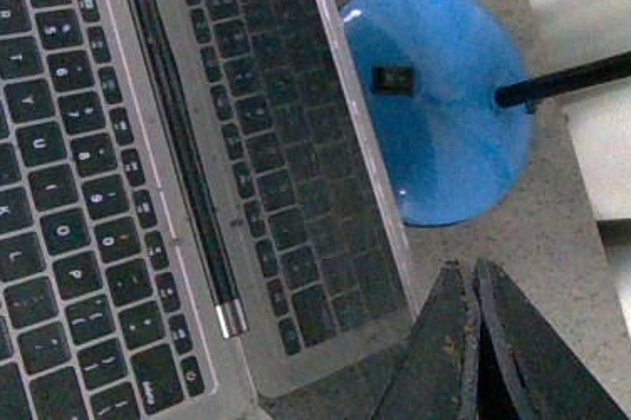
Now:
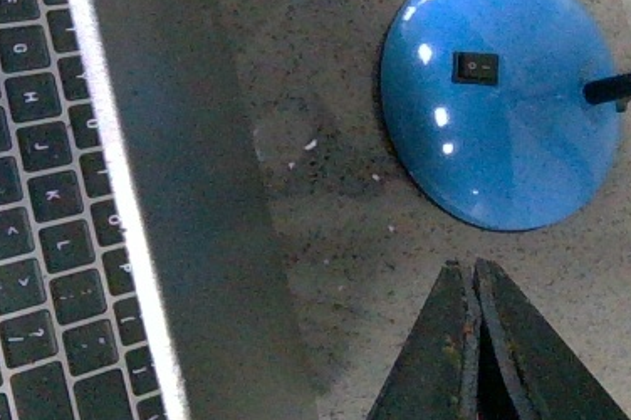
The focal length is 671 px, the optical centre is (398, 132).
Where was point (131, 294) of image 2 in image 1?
[82, 298]
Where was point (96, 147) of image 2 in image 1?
[44, 164]
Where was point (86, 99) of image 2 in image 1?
[33, 121]
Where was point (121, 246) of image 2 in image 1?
[71, 253]
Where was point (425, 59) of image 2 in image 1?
hidden
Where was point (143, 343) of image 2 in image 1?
[96, 341]
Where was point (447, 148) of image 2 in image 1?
hidden
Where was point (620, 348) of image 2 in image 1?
hidden
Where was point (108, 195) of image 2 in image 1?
[57, 208]
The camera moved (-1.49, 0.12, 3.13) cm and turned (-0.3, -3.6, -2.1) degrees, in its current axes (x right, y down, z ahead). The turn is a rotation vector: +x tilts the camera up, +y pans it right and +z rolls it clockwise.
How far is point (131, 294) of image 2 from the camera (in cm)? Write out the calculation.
In image 1: (82, 298)
Lens distortion: small
Corrected for the turn = (82, 298) rotated by (0.3, 3.6, 2.1) degrees = (127, 279)
Parallax in y = 279 - 294 = -15 px
Pixels from centre = 279 - 132 = 147 px
Depth = (focal length × move down - pixels from centre × move ahead) / parallax = (671 × 0.12 - 147 × 3.13) / (-15) = (80.52 - 460.11) / (-15) = -379.59 / (-15) = 25.3 cm
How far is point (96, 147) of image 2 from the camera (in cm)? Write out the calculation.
In image 1: (44, 164)
Lens distortion: small
Corrected for the turn = (44, 164) rotated by (0.3, 3.6, 2.1) degrees = (95, 148)
Parallax in x = 95 - 96 = -1 px, too small to triangulate
Depth ≈ 25.5 cm
